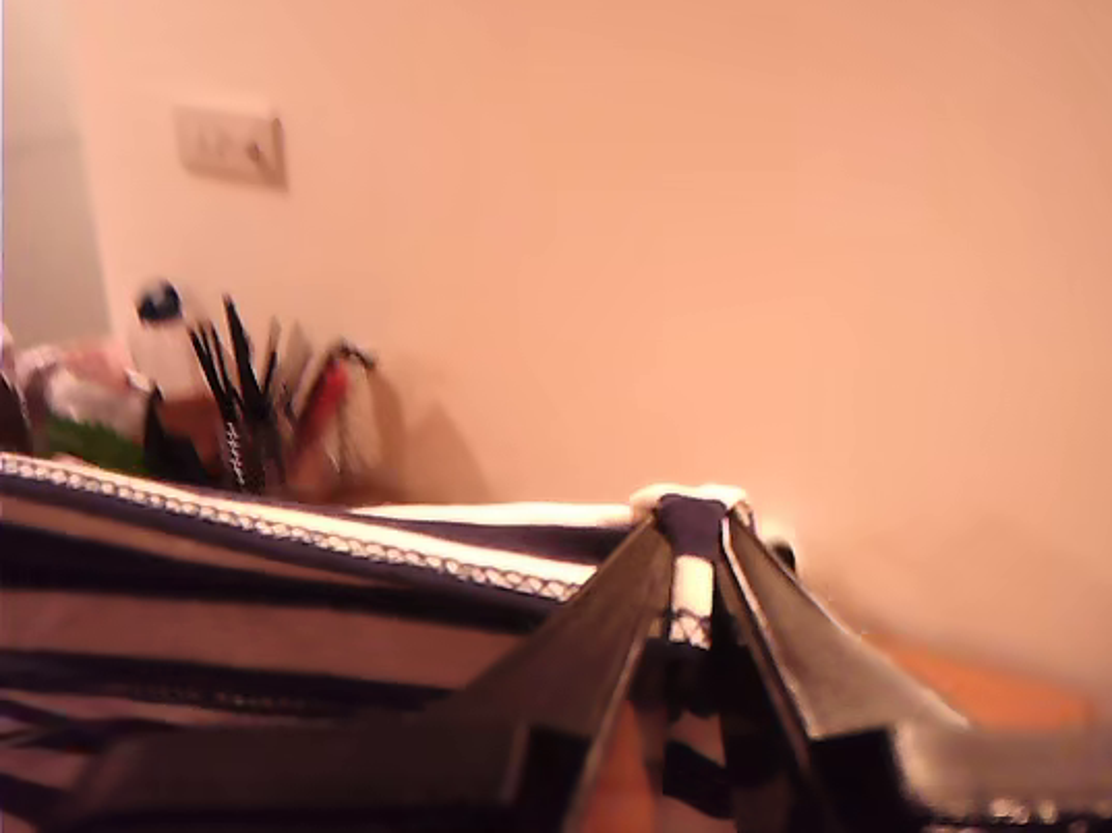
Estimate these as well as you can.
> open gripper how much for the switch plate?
Approximately 86 mm.
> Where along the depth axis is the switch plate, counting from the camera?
Approximately 1126 mm.
